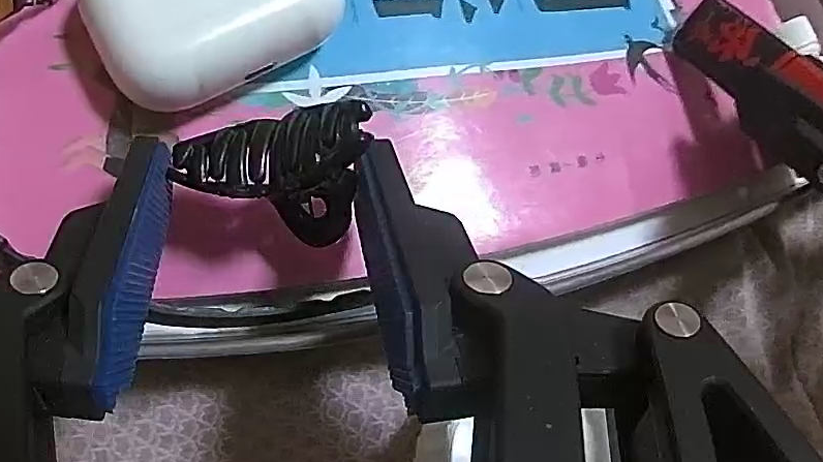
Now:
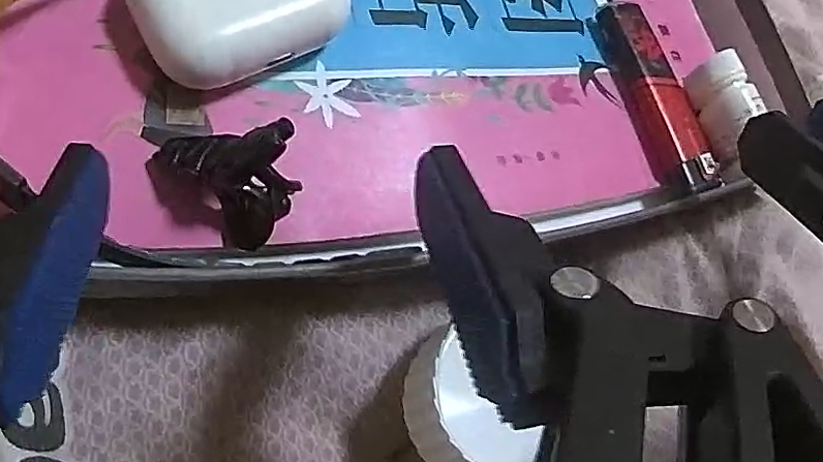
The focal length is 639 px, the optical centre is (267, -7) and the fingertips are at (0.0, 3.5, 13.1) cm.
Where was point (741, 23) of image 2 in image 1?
out of view
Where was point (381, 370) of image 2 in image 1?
[389, 430]
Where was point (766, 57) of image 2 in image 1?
out of view
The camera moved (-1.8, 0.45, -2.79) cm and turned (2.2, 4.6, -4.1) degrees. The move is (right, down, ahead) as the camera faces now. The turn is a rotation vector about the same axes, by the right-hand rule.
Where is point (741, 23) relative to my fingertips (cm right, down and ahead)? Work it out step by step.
In image 1: out of view, so can't triangulate
Depth by eye ~ 21.9 cm
Right of the camera ~ 20.4 cm
Down from the camera ~ 1.3 cm
From the fingertips = (right, down, depth) - fingertips = (20.4, 1.3, 21.9) - (0.0, 3.5, 13.1) = (20.4, -2.2, 8.8) cm
Would the fingertips close on that exact spot? no
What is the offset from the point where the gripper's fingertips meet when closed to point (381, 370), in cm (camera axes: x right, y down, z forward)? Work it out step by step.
In image 1: (389, 430)
Lens distortion: too large to triangulate
Depth by eye ~ 14.0 cm
Right of the camera ~ 2.9 cm
Down from the camera ~ 9.6 cm
From the fingertips = (right, down, depth) - fingertips = (2.9, 9.6, 14.0) - (0.0, 3.5, 13.1) = (2.9, 6.1, 0.9) cm
Would the fingertips close on that exact spot? no
